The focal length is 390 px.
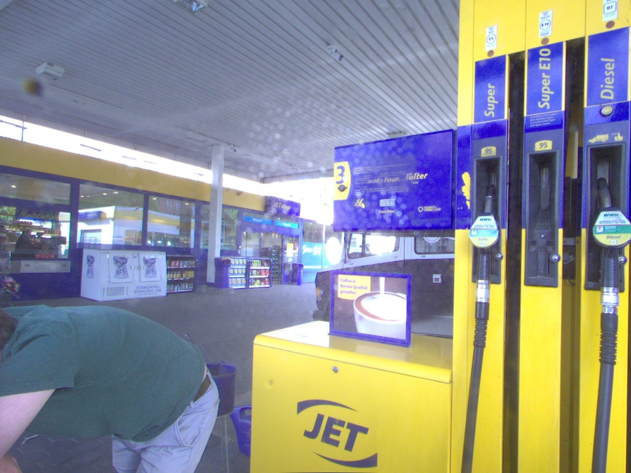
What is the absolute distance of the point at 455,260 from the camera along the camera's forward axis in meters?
1.33

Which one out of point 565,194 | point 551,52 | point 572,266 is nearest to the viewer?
point 551,52

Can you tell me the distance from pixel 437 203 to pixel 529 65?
447 mm

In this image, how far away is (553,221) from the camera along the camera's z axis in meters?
1.18

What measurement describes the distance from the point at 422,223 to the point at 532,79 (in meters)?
0.61

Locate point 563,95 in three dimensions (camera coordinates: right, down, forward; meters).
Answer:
(0.71, -0.38, 1.07)

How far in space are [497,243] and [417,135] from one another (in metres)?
0.43

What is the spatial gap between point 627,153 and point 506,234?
0.44m

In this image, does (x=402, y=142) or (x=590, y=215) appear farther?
(x=402, y=142)

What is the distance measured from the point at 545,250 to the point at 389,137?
2.09 ft

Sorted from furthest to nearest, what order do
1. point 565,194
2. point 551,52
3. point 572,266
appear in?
1. point 565,194
2. point 572,266
3. point 551,52

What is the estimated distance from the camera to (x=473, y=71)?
116 cm

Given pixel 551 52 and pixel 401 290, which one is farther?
pixel 401 290

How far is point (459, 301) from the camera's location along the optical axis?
505 cm

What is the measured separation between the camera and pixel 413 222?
1241 mm

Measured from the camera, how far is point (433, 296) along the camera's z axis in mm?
5259

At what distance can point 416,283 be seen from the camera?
17.8 feet

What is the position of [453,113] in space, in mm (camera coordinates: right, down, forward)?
(431, -357, 1163)

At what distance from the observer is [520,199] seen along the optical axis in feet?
3.61

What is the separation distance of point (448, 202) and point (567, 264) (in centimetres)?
42

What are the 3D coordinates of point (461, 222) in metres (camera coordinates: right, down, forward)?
(0.46, -0.04, 1.18)

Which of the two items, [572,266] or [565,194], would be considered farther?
[565,194]

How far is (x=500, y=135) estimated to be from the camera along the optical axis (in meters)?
1.13
